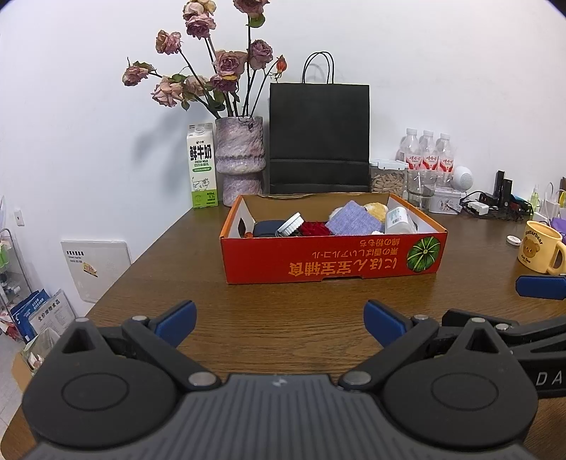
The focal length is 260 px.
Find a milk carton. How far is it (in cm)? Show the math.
Location: (201, 166)
Opposite edges: (188, 166), (215, 164)
Span in the image = √((215 − 188)² + (166 − 164)²) = 27 px
Physical span ≈ 7.3 cm
Distance from the camera = focal length × physical span / span in the image = 260 × 7.3 / 27 = 70.3 cm
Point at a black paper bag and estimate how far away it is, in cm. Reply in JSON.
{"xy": [318, 138], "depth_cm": 62.3}
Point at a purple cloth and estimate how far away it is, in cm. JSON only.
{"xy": [353, 219], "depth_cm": 43.0}
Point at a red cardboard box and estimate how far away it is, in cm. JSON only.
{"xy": [333, 258], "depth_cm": 34.4}
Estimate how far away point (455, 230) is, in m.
0.527
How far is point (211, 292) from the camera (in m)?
0.347
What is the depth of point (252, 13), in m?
0.386
